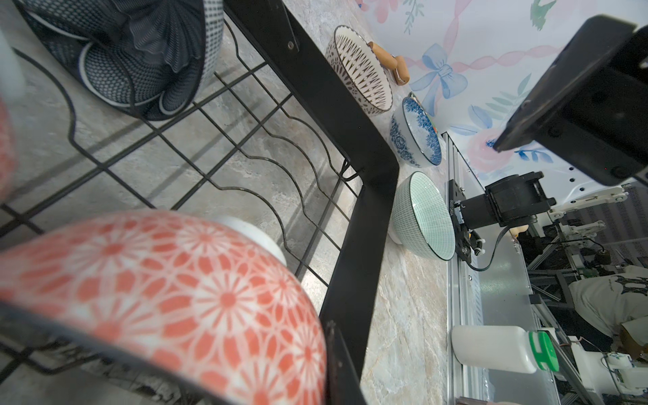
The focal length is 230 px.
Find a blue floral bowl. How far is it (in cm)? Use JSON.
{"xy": [408, 137], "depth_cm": 34.3}
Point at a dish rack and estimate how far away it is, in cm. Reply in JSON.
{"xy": [293, 63], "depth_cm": 22.3}
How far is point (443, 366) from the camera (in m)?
0.305
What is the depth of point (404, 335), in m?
0.270
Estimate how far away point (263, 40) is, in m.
0.218
